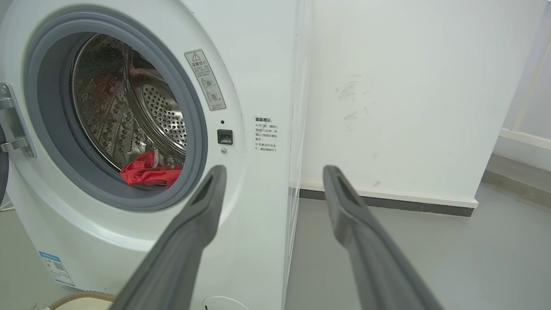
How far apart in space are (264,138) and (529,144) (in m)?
1.595

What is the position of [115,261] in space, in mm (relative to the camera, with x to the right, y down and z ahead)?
(-347, 231, 512)

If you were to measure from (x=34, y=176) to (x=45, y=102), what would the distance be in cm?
16.7

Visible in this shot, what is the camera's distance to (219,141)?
0.366 m

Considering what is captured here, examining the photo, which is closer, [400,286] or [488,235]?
[400,286]

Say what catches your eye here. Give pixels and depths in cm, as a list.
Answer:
- white wall [400, 82]: 82.2 cm

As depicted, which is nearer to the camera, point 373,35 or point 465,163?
point 373,35

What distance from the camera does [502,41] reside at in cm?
72.9

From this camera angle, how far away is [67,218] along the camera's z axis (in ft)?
1.593

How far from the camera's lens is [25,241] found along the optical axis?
77.6 centimetres

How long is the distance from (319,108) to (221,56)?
648 millimetres

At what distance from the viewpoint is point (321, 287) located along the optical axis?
67.8 centimetres

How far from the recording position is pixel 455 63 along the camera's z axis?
2.537 feet

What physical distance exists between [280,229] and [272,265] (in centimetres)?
8.7

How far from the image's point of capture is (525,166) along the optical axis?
4.093 feet

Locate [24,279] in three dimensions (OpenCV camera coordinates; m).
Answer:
(-0.727, 0.360, 0.650)

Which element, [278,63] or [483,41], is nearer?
[278,63]

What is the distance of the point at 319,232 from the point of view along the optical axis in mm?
879
